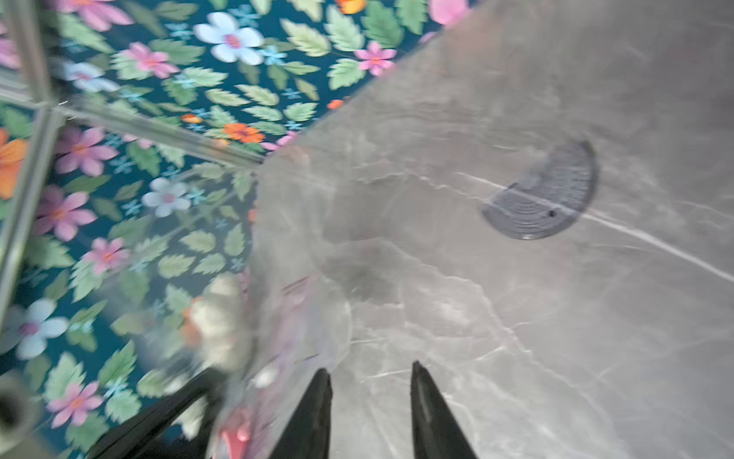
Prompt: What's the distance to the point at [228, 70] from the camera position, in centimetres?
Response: 46.9 cm

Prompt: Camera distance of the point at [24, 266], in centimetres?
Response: 50.5 cm

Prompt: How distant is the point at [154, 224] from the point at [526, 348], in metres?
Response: 0.727 m

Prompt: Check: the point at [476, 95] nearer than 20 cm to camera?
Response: No

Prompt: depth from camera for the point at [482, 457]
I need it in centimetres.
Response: 25.9 cm

